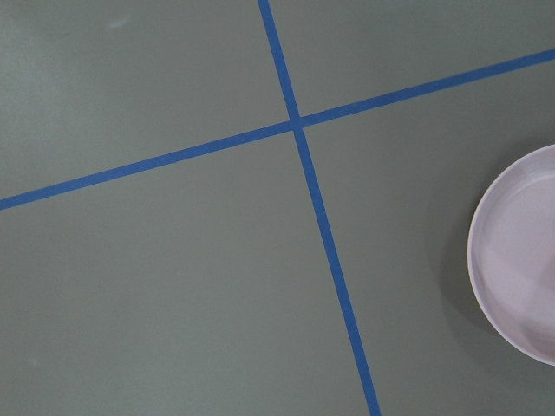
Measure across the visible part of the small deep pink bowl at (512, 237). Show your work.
True span: about 15.6 cm
Edge pixels: (511, 165), (511, 343)
Apparent span = 343 - 165 = 178 px
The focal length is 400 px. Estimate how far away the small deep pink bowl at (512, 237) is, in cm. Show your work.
Distance = focal length * true span / apparent span = 400 * 15.6 / 178 = 35.1 cm
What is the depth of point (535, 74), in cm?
37.9
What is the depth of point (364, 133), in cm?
38.4
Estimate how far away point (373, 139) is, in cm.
38.4
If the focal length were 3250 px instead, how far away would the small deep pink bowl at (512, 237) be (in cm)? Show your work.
Distance = focal length * true span / apparent span = 3250 * 15.6 / 178 = 284.8 cm
